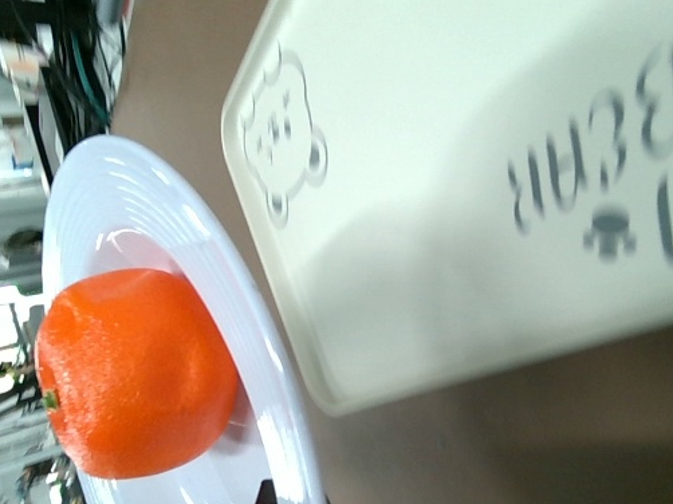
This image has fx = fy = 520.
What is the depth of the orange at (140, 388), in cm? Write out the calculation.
Physical span ≈ 6.7 cm
Opposite edges: (103, 274), (167, 469)
Span in the image = sqrt((167 - 103)^2 + (469 - 274)^2) = 205 px
Depth = focal length * physical span / span in the image = 520 * 6.7 / 205 = 17.0 cm
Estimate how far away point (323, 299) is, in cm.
39.2
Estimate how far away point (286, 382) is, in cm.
11.7
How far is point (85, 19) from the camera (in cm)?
77.0
